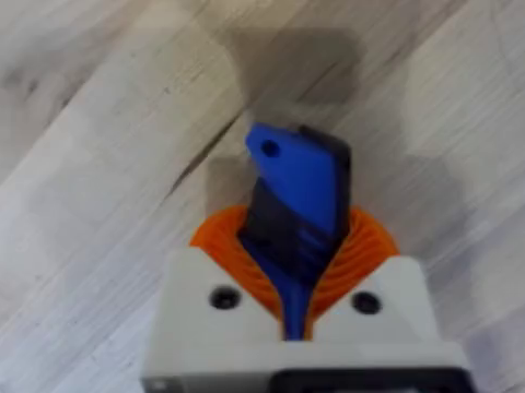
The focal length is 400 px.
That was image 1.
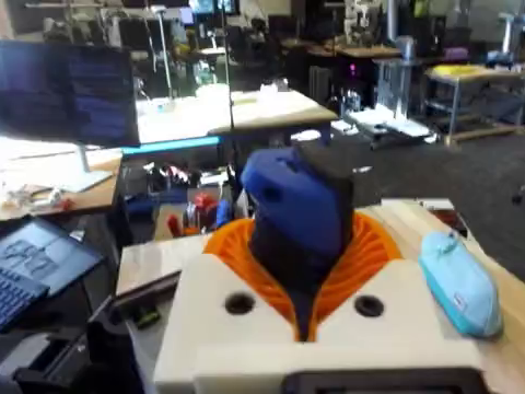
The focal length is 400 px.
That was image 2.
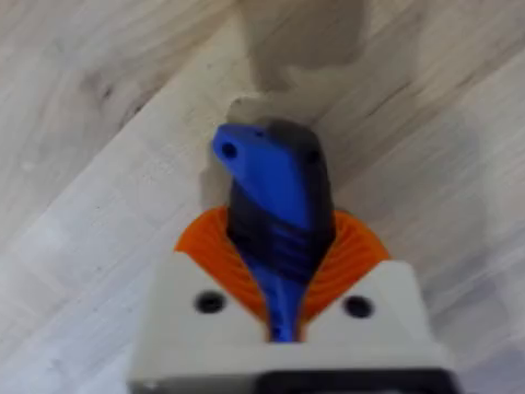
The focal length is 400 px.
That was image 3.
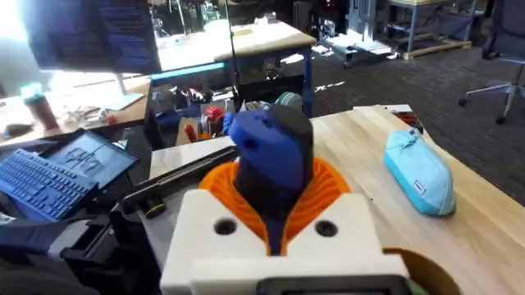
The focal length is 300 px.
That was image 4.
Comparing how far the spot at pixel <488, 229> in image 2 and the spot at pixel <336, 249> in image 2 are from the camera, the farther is the spot at pixel <488, 229> in image 2.
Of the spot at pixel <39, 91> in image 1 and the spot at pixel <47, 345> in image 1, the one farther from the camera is the spot at pixel <47, 345> in image 1.
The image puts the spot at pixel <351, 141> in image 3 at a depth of 7 inches.
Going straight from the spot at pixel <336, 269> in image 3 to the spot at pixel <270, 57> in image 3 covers 4 inches.
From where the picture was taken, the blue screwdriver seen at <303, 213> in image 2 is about 6 inches away.
